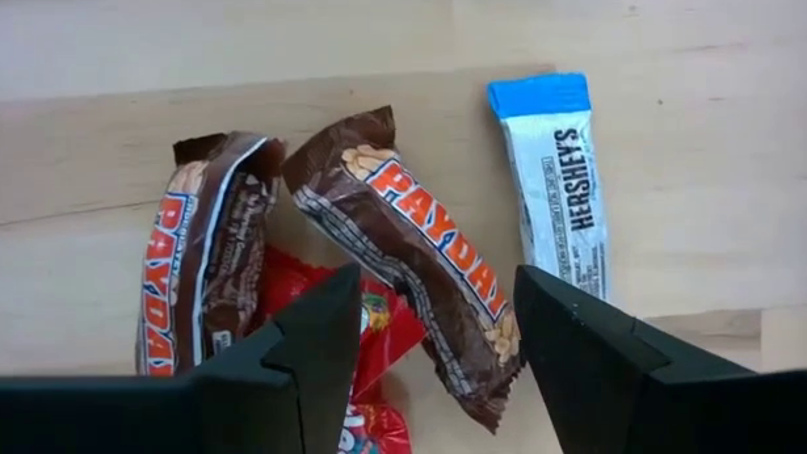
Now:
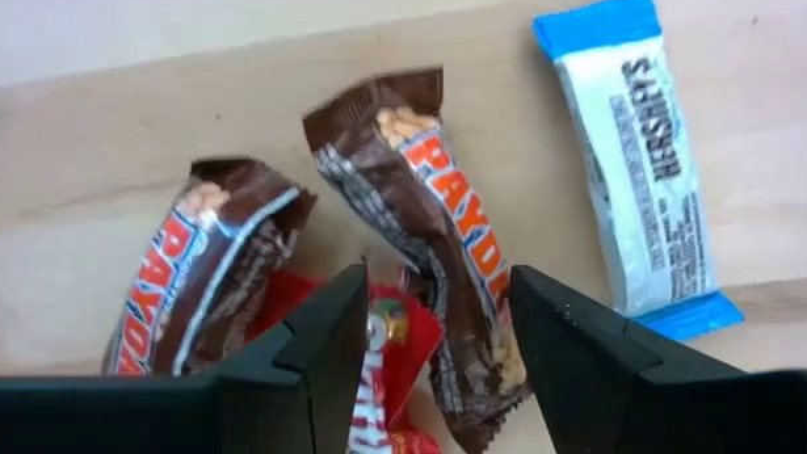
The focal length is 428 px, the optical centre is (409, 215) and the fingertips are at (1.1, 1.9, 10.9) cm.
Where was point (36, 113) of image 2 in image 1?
[26, 129]
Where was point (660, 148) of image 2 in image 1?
[578, 204]
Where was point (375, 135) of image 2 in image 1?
[344, 172]
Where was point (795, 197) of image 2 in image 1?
[685, 250]
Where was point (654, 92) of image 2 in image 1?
[578, 157]
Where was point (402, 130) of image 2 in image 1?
[366, 164]
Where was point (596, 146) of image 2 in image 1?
[527, 195]
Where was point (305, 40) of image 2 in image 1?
[284, 85]
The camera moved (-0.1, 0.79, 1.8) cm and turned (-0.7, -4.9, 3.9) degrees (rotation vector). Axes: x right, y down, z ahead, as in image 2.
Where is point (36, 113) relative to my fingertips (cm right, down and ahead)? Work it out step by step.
Match in image 1: (26, 129)
Lens distortion: small
Corrected for the turn = (26, 129) rotated by (0.7, 4.9, -3.9) degrees = (82, 153)
Shift in x = 82 - 36 = 46 px
Pixels from centre = 82 - 409 = -327 px
Depth = (focal length · move right - pixels from centre · move ahead) / shift = (428 · (-0.1) - (-327) · 1.8) / 46 = (-42.8 - (-588.6)) / 46 = 545.8 / 46 = 11.9 cm
Right of the camera = (x - centre x) · depth / focal length = (36 - 409) · 11.9 / 428 = -10.4 cm
Down from the camera = (y - centre y) · depth / focal length = (113 - 215) · 11.9 / 428 = -2.8 cm
Offset = (right, down, depth) - fingertips = (-10.4, -2.8, 11.9) - (1.1, 1.9, 10.9) = (-11.5, -4.7, 1.0) cm
Would closing now pinch that exact spot? no
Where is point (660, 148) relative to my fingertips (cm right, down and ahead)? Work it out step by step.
Match in image 1: (578, 204)
Lens distortion: small
Corrected for the turn = (578, 204) rotated by (0.7, 4.9, -3.9) degrees = (621, 185)
Shift in x = 621 - 660 = -39 px
Pixels from centre = 621 - 409 = 212 px
Depth = (focal length · move right - pixels from centre · move ahead) / shift = (428 · (-0.1) - 212 · 1.8) / (-39) = (-42.8 - 381.6) / (-39) = -424.4 / (-39) = 10.9 cm
Right of the camera = (x - centre x) · depth / focal length = (660 - 409) · 10.9 / 428 = 6.4 cm
Down from the camera = (y - centre y) · depth / focal length = (148 - 215) · 10.9 / 428 = -1.7 cm
Offset = (right, down, depth) - fingertips = (6.4, -1.7, 10.9) - (1.1, 1.9, 10.9) = (5.3, -3.6, 0.0) cm
Would closing now pinch that exact spot? no
